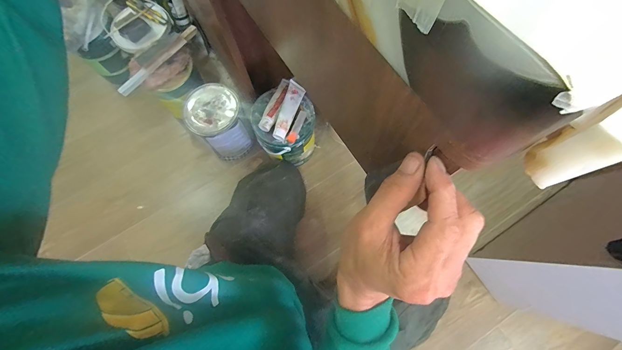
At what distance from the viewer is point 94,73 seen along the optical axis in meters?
1.00

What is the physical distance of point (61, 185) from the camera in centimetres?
96.1

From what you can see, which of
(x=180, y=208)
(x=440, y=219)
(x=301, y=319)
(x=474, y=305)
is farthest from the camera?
(x=180, y=208)

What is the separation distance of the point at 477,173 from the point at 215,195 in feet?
2.77

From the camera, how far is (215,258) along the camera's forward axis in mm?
568

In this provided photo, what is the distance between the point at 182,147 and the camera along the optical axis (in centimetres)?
99.6

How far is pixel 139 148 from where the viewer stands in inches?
39.61

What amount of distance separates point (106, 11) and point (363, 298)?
106.5cm

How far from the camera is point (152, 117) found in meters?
1.03

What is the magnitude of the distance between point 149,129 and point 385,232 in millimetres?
1052

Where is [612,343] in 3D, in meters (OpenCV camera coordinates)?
(0.796, 0.445, 0.763)

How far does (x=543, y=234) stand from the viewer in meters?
0.73

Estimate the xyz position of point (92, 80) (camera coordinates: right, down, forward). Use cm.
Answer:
(-76.8, -33.2, 101.7)

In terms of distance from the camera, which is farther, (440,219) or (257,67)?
(257,67)

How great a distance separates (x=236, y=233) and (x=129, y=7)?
0.77 meters

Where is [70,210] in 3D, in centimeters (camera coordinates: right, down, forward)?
(-76.3, 11.3, 91.8)

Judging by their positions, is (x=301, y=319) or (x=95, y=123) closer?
(x=301, y=319)

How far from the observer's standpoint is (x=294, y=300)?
495mm

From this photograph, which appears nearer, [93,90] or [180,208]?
[180,208]

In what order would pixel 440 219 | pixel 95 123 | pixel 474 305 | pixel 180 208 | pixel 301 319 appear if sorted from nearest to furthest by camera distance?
1. pixel 440 219
2. pixel 301 319
3. pixel 474 305
4. pixel 180 208
5. pixel 95 123

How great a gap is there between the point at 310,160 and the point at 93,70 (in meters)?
0.81

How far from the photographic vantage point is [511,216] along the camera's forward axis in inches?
34.38

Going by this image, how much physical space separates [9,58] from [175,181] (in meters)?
0.83
